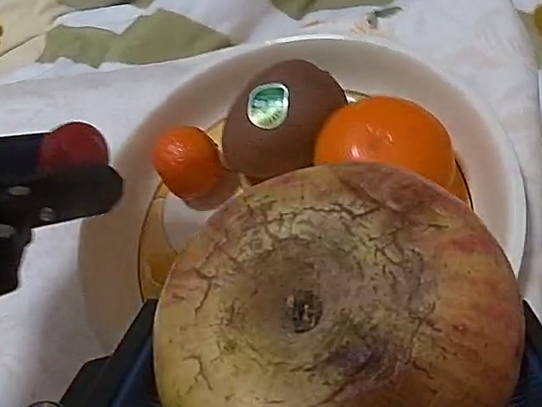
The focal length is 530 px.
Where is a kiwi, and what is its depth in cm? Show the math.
Position in the image: (281, 109)
Opposite edges: (247, 178), (311, 64)
Apparent span = sqrt((311 - 247)**2 + (178 - 64)**2) = 131 px
True span ~ 6.0 cm
Distance from the camera = focal length * true span / apparent span = 530 * 6.0 / 131 = 24.3 cm
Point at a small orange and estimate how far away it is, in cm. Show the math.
Position in the image: (376, 128)
Opposite edges: (324, 124), (452, 149)
Apparent span = sqrt((452 - 324)**2 + (149 - 124)**2) = 130 px
True span ~ 5.4 cm
Distance from the camera = focal length * true span / apparent span = 530 * 5.4 / 130 = 22.0 cm
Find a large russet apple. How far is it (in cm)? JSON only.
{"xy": [339, 325], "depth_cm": 7.7}
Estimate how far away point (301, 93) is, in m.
0.233
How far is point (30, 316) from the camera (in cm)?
25.3
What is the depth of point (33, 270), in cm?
26.9
